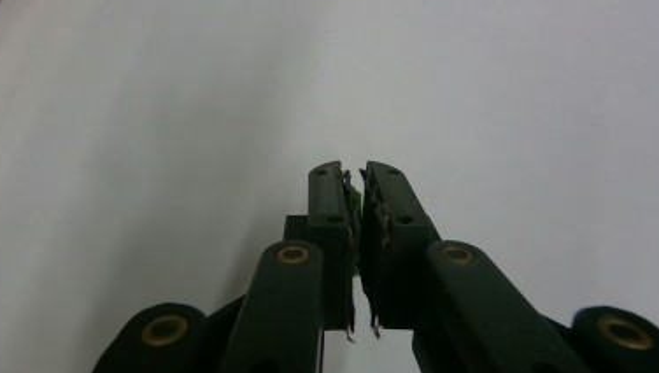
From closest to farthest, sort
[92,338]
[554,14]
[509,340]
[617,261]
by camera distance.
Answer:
[509,340]
[92,338]
[617,261]
[554,14]

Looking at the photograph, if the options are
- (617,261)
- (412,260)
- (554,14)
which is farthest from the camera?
(554,14)

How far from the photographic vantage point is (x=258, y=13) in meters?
0.157

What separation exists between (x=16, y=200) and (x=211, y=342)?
11.5cm

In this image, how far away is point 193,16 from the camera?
154 mm

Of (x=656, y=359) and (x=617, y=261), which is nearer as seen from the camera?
(x=656, y=359)

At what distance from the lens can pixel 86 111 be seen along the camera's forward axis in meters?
0.140

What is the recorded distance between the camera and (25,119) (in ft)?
0.449

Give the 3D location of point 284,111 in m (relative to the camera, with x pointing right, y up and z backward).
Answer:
(-0.017, 0.029, -0.147)

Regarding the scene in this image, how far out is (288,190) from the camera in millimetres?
139

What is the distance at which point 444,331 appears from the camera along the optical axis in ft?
0.230

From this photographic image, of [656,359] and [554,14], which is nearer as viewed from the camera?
[656,359]

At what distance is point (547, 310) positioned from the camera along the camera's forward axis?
136 millimetres

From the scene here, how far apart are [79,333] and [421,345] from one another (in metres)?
0.109

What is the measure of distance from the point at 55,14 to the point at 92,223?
9.0 cm

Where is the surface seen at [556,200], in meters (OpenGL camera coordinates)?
(0.086, -0.005, -0.147)

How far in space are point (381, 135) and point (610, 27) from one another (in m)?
0.118

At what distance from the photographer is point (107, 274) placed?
0.413ft

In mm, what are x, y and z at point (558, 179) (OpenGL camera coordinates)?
(88, 3, -149)

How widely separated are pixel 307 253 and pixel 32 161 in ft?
0.395

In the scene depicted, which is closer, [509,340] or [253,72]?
[509,340]

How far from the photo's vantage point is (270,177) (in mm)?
139

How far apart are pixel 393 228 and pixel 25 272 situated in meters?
0.125
